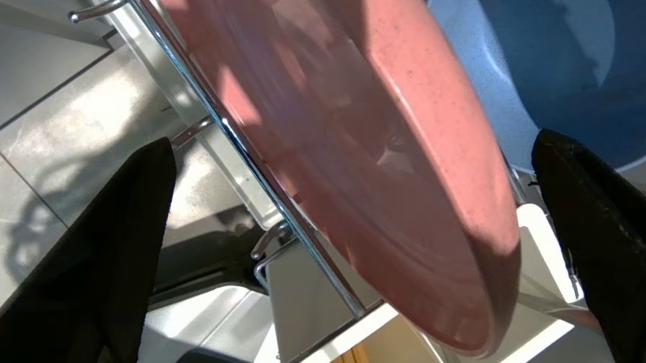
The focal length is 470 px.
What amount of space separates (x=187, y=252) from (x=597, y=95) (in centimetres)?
67.3

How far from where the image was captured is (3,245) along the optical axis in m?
0.741

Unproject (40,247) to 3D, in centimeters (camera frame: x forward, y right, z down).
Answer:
(75.2, -45.1, 10.5)

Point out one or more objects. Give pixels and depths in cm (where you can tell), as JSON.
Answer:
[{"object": "blue-grey bowl", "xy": [591, 45], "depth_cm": 21.2}, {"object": "pink plate", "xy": [338, 89]}]

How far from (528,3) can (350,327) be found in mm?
177

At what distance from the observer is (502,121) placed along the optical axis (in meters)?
0.243

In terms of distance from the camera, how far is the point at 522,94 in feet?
0.798

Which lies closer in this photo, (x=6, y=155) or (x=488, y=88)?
(x=488, y=88)

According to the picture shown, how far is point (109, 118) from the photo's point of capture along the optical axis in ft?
2.343

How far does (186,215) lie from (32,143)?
0.825 ft

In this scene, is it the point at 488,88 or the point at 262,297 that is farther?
the point at 262,297

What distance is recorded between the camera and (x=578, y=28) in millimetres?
214

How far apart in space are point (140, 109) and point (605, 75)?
0.653 metres

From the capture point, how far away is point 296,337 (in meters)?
0.262

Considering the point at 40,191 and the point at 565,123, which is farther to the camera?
the point at 40,191

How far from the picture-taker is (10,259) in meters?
0.749

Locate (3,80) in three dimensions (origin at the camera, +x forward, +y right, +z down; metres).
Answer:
(0.473, -0.323, -0.103)

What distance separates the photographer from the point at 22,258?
75.2cm
